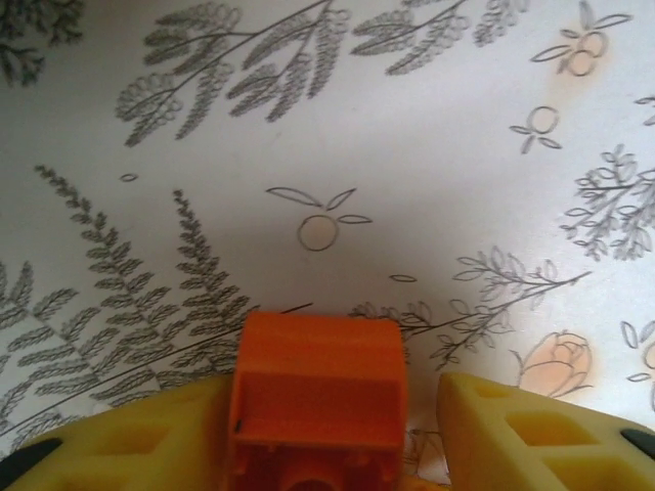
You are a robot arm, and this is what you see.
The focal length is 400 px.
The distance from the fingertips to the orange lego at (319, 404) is 1.9 centimeters.
